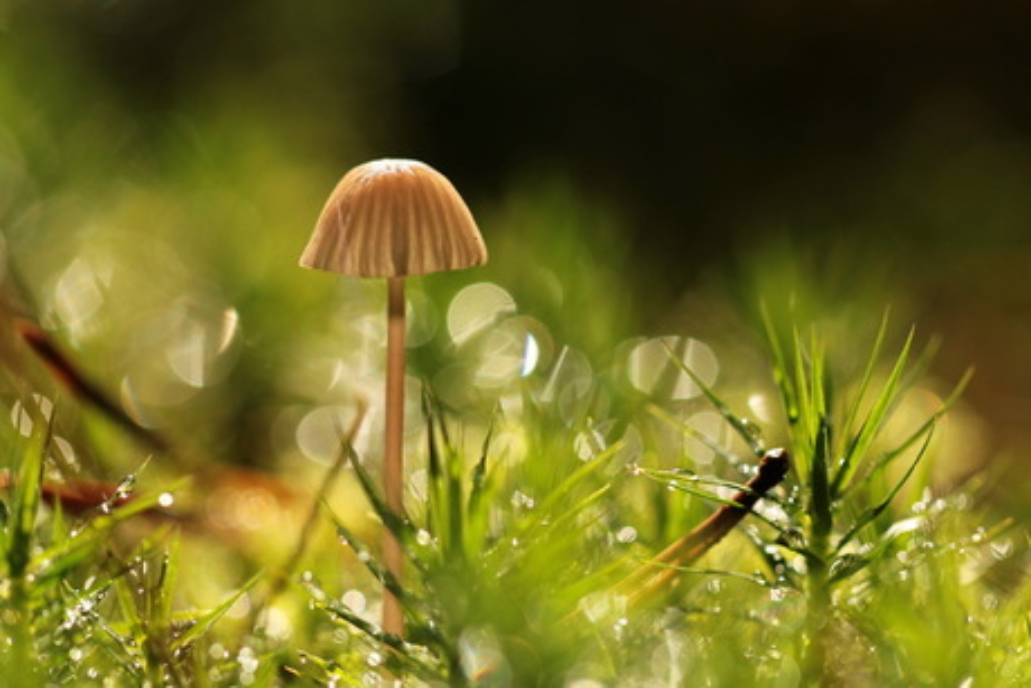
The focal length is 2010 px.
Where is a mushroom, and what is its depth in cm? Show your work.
Position in the image: (395, 249)
Edge pixels: (391, 630), (395, 160)
Size in pixels = sqrt((395 - 391)^2 + (630 - 160)^2) = 470 px
True size ≈ 3.0 cm
Depth = focal length * true size / size in pixels = 2010 * 3.0 / 470 = 12.8 cm
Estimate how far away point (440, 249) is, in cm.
12.8
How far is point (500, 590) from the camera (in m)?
0.109
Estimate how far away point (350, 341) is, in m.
0.165
